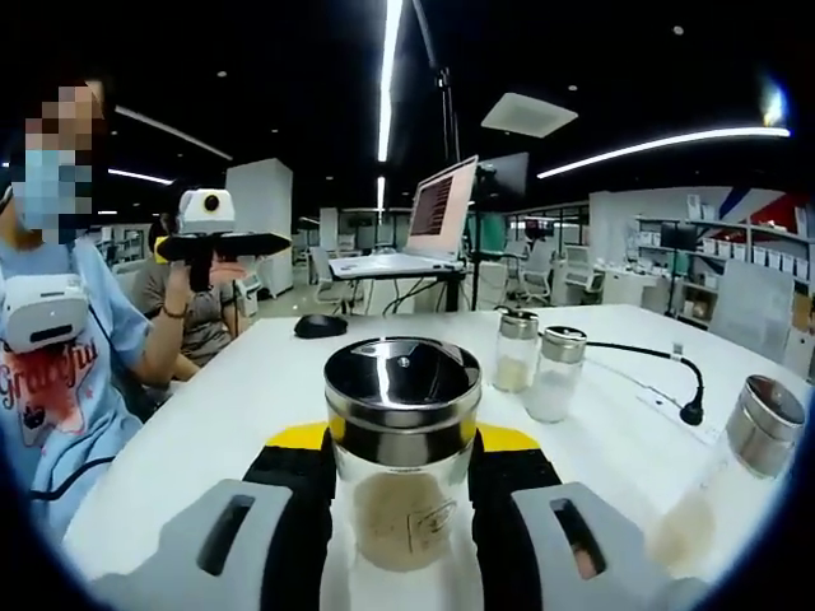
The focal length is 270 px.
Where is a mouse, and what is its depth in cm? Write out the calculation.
Pixel: (317, 326)
Opposite edges: (294, 326), (347, 326)
Apparent size = 347 - 294 = 53 px
Real size ~ 9.9 cm
Distance = focal length * real size / apparent size = 270 * 9.9 / 53 = 50.4 cm
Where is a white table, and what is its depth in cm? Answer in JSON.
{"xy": [242, 420], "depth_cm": 21.6}
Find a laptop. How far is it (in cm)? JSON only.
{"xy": [433, 210], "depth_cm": 68.1}
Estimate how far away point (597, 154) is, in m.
2.88
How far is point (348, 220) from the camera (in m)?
5.33
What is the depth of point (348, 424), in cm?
7.6
